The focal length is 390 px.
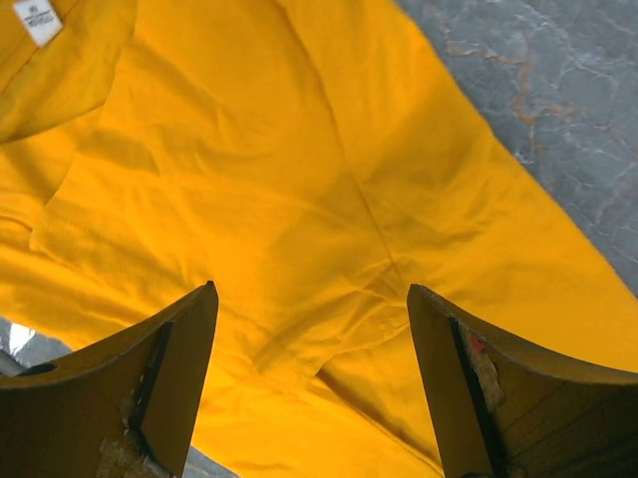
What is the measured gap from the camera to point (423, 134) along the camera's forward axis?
179 millimetres

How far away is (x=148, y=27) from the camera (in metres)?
0.170

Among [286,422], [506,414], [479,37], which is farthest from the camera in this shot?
[286,422]

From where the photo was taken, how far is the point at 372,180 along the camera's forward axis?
18.5 centimetres

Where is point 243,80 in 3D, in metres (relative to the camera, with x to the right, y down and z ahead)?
(-0.033, -0.071, 0.173)

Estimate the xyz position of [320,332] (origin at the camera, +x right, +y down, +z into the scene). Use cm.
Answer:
(0.2, 4.9, 20.6)

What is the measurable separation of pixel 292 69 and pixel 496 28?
100 mm

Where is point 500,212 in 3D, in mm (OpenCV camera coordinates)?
(90, -13, 190)

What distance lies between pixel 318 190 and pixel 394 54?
69 millimetres

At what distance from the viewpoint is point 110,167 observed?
0.607ft

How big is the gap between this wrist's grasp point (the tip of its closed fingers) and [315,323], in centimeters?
5.9

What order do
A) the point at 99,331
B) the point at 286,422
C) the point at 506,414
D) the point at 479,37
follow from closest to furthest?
the point at 506,414 → the point at 479,37 → the point at 99,331 → the point at 286,422

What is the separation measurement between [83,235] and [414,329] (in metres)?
0.165

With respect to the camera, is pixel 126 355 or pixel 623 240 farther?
pixel 623 240

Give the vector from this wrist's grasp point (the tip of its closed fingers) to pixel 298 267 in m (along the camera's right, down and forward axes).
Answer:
(-0.008, -0.007, 0.050)

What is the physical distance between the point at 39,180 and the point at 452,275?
20.9cm

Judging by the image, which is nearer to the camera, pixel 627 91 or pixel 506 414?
pixel 506 414

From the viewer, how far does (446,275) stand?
0.657 feet

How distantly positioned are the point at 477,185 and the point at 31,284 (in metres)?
0.231

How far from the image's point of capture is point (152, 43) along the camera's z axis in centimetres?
17.2

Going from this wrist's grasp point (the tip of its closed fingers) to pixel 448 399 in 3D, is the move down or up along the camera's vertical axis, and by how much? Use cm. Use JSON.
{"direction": "down", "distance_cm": 2.3}

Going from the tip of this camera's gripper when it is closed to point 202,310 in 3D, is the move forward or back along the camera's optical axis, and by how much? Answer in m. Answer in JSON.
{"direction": "back", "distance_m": 0.019}

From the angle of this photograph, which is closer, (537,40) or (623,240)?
(537,40)

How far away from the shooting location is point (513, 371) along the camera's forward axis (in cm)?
7.1

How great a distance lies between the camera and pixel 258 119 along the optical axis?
179mm

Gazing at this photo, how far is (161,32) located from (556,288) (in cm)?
23.2

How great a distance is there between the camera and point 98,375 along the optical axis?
6.9 centimetres
